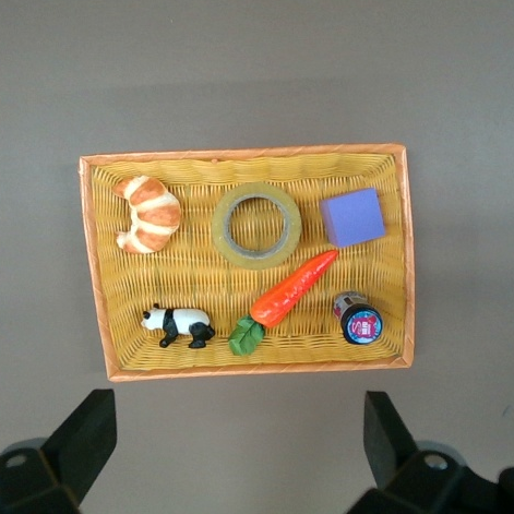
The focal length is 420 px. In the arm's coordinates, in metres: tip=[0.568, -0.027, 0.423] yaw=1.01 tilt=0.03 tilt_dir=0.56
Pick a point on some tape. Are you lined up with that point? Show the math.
Tape: pixel (254, 260)
Going straight down, the gripper lands at: (252, 271)
Error right in the picture ≈ 0.004 m
Error up in the picture ≈ 0.020 m
Picture right, in the arm's axes = (cos(yaw), sin(yaw)) = (cos(1.01), sin(1.01)) = (0.532, 0.847)
Picture up, in the arm's axes = (-sin(yaw), cos(yaw)) = (-0.847, 0.532)
Move = error right × picture right + error up × picture up = 0.004 × (0.532, 0.847) + 0.020 × (-0.847, 0.532) = (-0.015, 0.014) m
Goal = tip + move = (0.568, -0.027) + (-0.015, 0.014) = (0.553, -0.013) m
Distance to move = √((-0.015)² + 0.014²) = 0.021 m
Lined up (within 0.02 m)? 0.021 ≥ 0.02, so no
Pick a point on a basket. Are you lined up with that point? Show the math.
Basket: pixel (183, 276)
Going straight down, the gripper lands at: (252, 271)
Error right in the picture ≈ -0.095 m
Error up in the picture ≈ -0.005 m
Picture right, in the arm's axes = (cos(yaw), sin(yaw)) = (cos(1.01), sin(1.01)) = (0.532, 0.847)
Picture up, in the arm's axes = (-sin(yaw), cos(yaw)) = (-0.847, 0.532)
Move = error right × picture right + error up × picture up = -0.095 × (0.532, 0.847) + (-0.005) × (-0.847, 0.532) = (-0.046, -0.083) m
Goal = tip + move = (0.568, -0.027) + (-0.046, -0.083) = (0.522, -0.110) m
Distance to move = √((-0.046)² + (-0.083)²) = 0.095 m
Lined up (within 0.02 m)? 0.095 ≥ 0.02, so no
